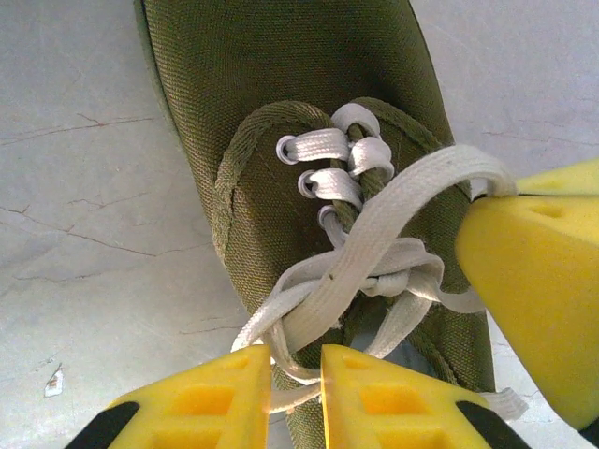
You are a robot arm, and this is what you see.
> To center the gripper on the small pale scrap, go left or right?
left
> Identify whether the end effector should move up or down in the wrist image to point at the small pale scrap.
down
